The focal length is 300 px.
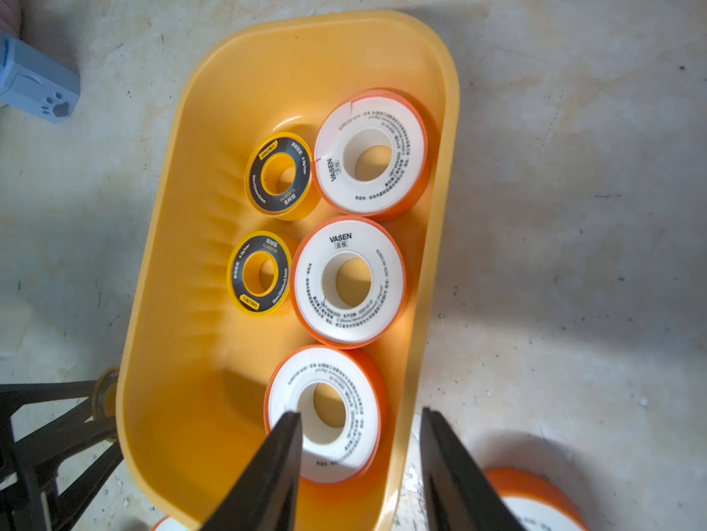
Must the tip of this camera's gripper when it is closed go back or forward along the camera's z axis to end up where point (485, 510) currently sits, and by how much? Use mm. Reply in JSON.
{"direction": "back", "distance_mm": 35}

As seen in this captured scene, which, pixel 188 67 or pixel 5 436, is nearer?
pixel 5 436

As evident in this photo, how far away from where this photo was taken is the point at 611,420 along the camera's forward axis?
151 millimetres

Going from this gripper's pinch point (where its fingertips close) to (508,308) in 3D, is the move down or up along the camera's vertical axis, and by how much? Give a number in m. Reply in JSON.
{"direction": "up", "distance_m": 0.027}

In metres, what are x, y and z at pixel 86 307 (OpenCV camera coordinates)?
(-0.258, 0.038, 0.282)

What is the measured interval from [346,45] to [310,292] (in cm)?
13.0

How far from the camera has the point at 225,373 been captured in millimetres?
214

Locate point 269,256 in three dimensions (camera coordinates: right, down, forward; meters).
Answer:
(-0.055, -0.006, 0.196)

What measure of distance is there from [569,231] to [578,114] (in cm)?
6.2

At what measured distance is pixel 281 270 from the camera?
191 millimetres

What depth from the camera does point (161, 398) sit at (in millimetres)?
178

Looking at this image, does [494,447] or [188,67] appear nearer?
[494,447]

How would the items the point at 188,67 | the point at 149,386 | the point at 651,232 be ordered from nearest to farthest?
1. the point at 651,232
2. the point at 149,386
3. the point at 188,67

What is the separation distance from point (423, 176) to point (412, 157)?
0.01 m

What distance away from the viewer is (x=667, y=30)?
15.7 cm

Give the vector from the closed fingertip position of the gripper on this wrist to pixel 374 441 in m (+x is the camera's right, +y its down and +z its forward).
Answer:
(0.012, 0.037, 0.061)

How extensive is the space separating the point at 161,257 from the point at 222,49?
0.389 ft

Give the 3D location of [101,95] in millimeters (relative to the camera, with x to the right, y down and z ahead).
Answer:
(-267, -168, 306)

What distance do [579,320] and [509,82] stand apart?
0.441 ft

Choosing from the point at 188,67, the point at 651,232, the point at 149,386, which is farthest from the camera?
the point at 188,67

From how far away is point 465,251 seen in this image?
0.586ft

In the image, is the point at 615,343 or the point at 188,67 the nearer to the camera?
the point at 615,343

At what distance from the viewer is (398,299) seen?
16.2 cm

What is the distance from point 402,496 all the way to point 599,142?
0.22m

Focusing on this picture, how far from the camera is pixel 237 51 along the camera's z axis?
0.17 metres

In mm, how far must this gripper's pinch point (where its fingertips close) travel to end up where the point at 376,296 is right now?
78

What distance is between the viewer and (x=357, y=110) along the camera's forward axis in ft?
0.59
